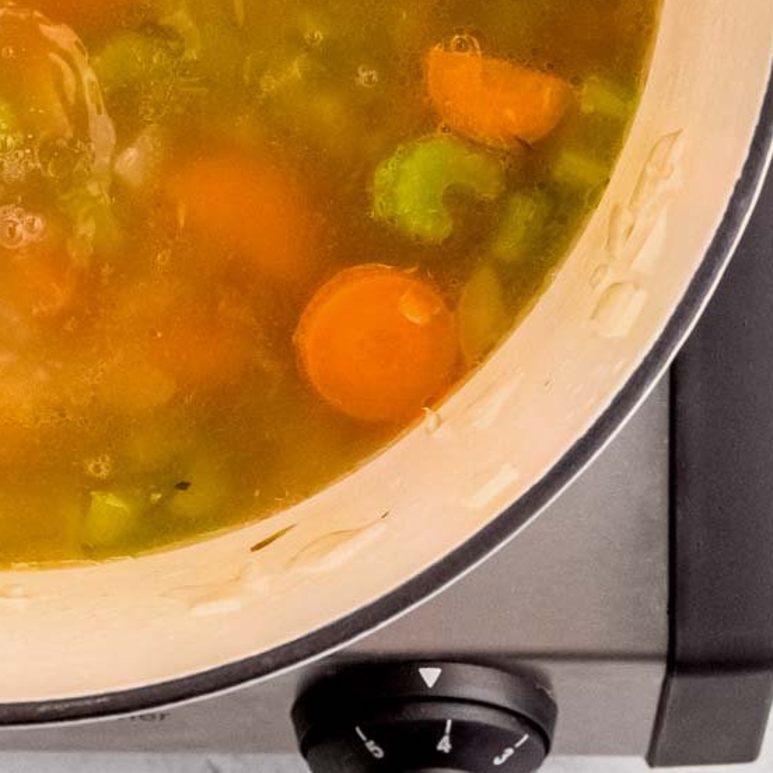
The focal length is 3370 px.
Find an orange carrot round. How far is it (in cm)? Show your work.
Position in the image: (377, 343)
Edge pixels: (307, 308), (453, 381)
Size in pixels = sqrt((453 - 307)^2 + (381 - 308)^2) = 163 px
Physical size: about 2.7 cm
Distance = focal length * physical size / size in pixels = 3370 * 2.7 / 163 = 55.8 cm
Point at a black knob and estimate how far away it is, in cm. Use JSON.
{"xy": [425, 759], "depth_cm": 55.5}
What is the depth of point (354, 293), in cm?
56.2
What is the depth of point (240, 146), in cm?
56.5
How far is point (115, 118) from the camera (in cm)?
56.6
